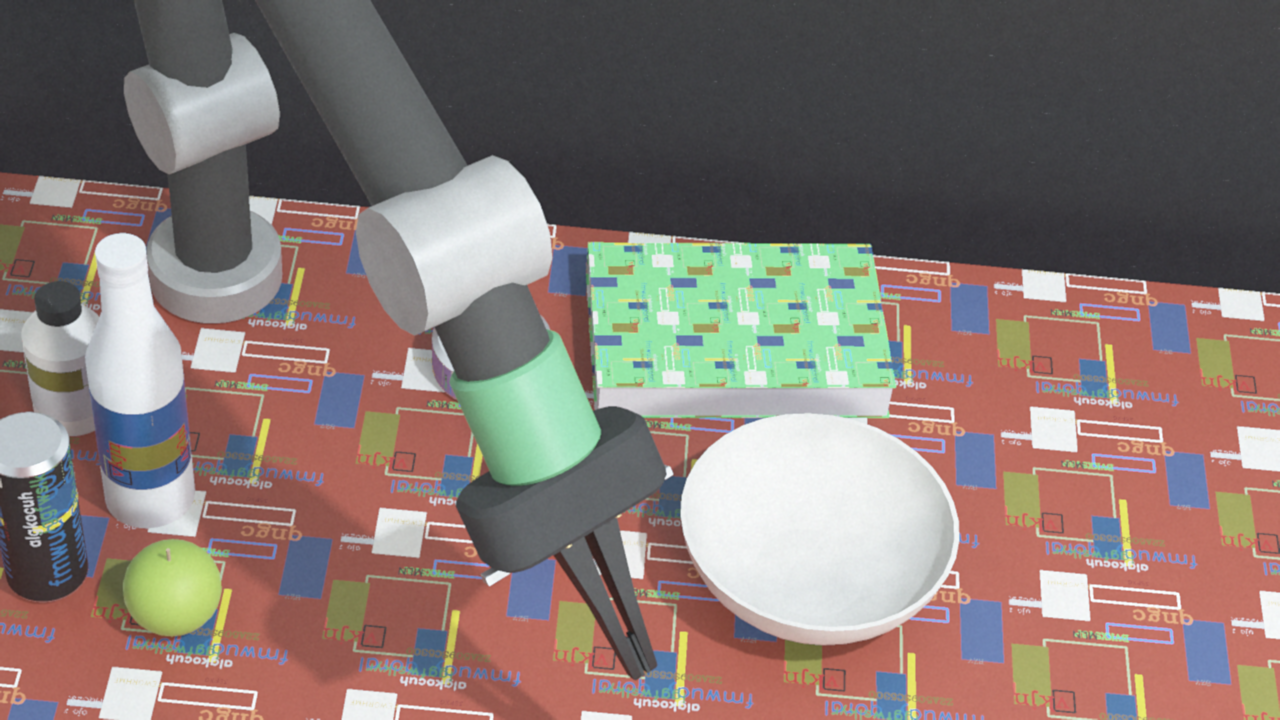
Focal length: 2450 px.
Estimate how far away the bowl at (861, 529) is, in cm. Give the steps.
Actual span ≈ 18.1 cm
Endpoints: (683, 529), (958, 529)
Apparent span = 958 − 683 = 275 px
Depth = focal length × actual span ÷ apparent span = 2450 × 18.1 ÷ 275 = 161.3 cm
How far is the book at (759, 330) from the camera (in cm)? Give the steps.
Actual span ≈ 21.3 cm
Endpoints: (590, 330), (885, 330)
Apparent span = 885 − 590 = 295 px
Depth = focal length × actual span ÷ apparent span = 2450 × 21.3 ÷ 295 = 176.9 cm
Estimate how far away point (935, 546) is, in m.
1.63
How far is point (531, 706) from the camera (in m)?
1.56
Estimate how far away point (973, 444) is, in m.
1.74
